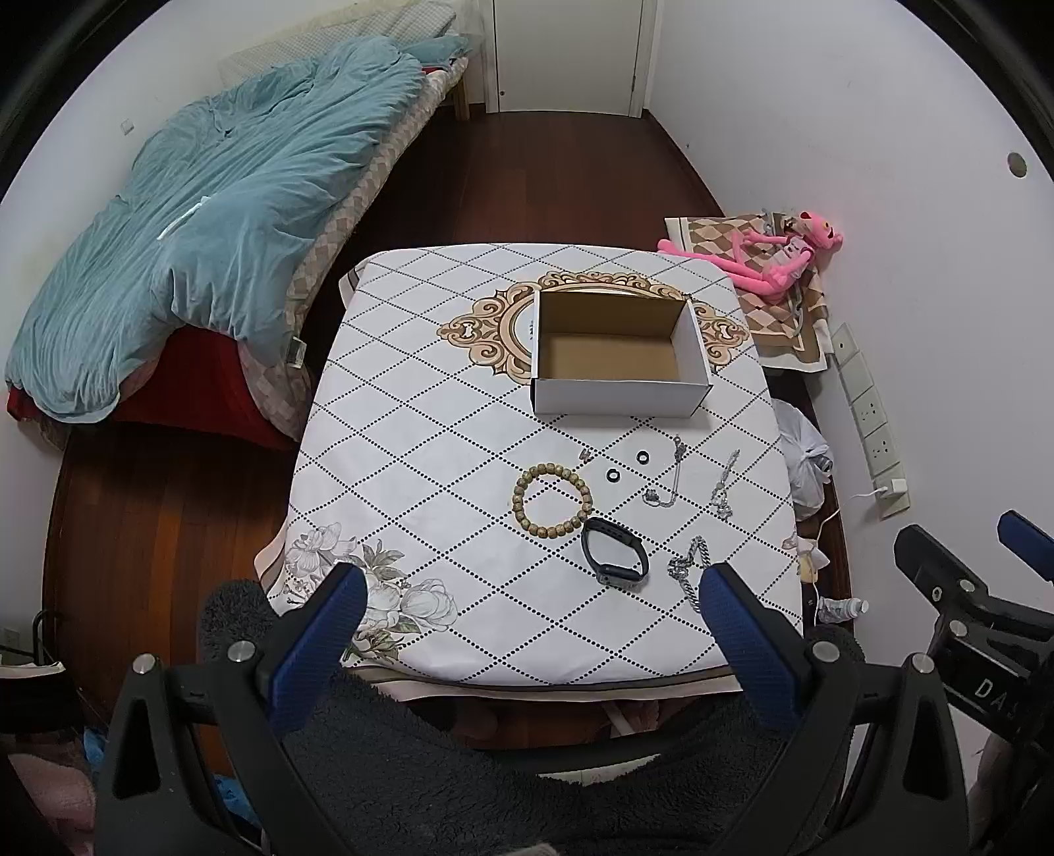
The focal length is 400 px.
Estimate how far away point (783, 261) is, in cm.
74.0
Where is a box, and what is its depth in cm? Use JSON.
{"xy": [605, 351], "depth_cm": 47.3}
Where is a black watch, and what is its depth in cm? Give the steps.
Position in the image: (605, 571)
Edges: (582, 548), (646, 553)
Span in the image = sqrt((646 - 582)^2 + (553 - 548)^2) = 64 px
Actual span: about 6.2 cm
Distance = focal length * actual span / span in the image = 400 * 6.2 / 64 = 38.8 cm
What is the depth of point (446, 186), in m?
1.39
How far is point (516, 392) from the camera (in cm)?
45.2
